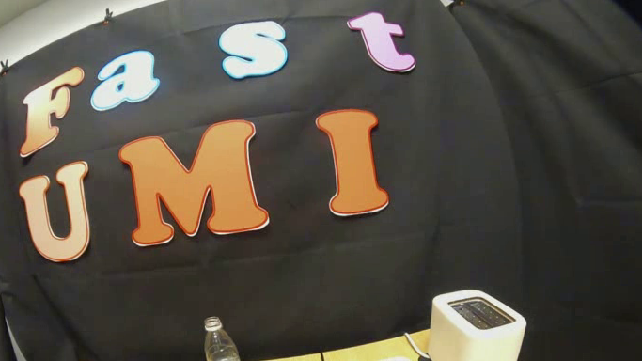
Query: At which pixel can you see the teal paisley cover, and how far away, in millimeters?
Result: No teal paisley cover in view.
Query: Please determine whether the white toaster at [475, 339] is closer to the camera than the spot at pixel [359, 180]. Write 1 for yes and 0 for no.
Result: 1
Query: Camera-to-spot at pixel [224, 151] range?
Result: About 700 mm.
